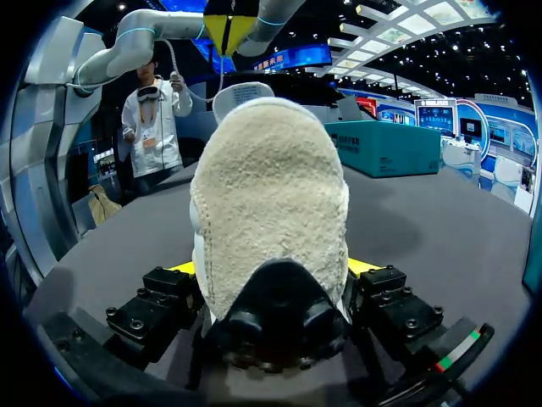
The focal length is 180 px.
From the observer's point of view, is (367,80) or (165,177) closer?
(165,177)

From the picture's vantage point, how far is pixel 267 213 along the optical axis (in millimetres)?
63

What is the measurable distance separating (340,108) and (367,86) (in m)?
6.13

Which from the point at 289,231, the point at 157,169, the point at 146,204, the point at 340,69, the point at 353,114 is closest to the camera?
the point at 289,231

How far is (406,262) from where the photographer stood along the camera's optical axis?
0.420 feet

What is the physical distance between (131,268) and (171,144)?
1.17m

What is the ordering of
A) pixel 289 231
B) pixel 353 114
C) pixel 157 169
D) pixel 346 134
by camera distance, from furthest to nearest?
pixel 157 169 → pixel 353 114 → pixel 346 134 → pixel 289 231

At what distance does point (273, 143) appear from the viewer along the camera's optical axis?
0.214 feet

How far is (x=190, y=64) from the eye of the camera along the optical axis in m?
2.54

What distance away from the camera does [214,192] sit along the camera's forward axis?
0.07 m

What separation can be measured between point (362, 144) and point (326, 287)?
17.64 inches

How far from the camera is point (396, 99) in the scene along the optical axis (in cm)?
493.3

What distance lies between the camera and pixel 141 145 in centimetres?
90.1

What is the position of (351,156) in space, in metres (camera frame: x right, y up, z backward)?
(0.229, 0.116, -0.499)

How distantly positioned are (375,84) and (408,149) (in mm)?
6830

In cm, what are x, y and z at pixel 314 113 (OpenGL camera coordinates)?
(58.9, 121.5, -243.2)

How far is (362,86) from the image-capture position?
4.97 m

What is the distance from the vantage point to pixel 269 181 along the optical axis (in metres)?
0.07

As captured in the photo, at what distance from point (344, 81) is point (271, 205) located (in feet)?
21.88

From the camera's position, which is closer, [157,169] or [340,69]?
[157,169]

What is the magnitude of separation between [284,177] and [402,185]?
38.8cm

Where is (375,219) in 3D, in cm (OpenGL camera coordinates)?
(13.6, -3.2, -21.4)

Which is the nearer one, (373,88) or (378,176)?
(378,176)
